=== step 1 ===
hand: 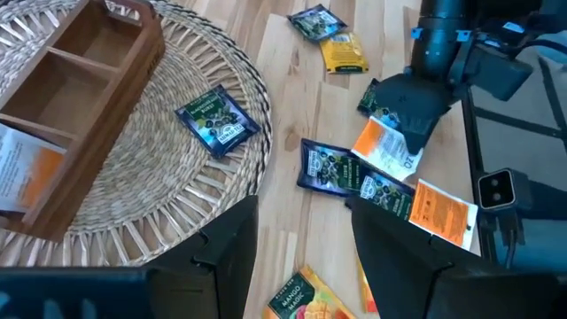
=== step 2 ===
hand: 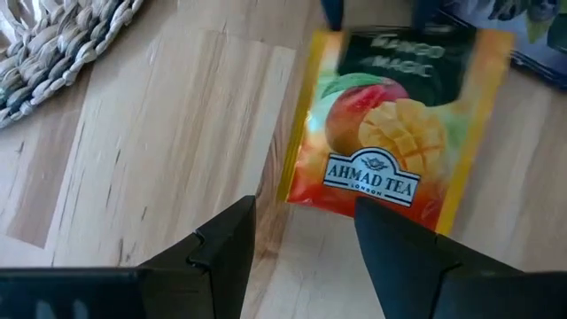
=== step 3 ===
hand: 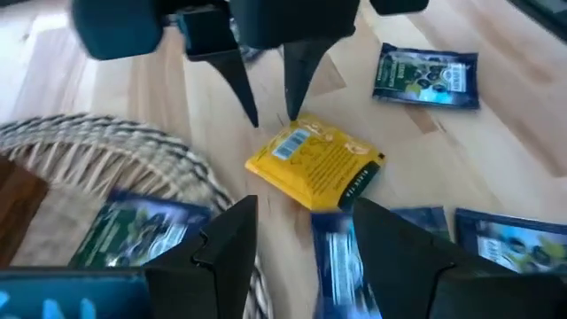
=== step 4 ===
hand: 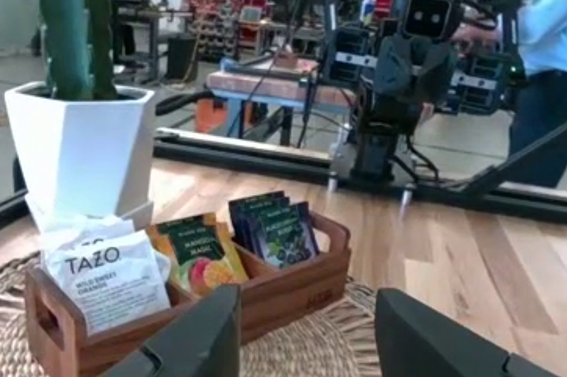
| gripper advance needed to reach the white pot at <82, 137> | 371 mm |
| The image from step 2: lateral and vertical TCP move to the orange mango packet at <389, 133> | right 23 mm / up 33 mm |
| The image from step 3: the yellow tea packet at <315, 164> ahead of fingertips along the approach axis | 76 mm |
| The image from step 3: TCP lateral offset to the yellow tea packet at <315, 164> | right 9 mm |
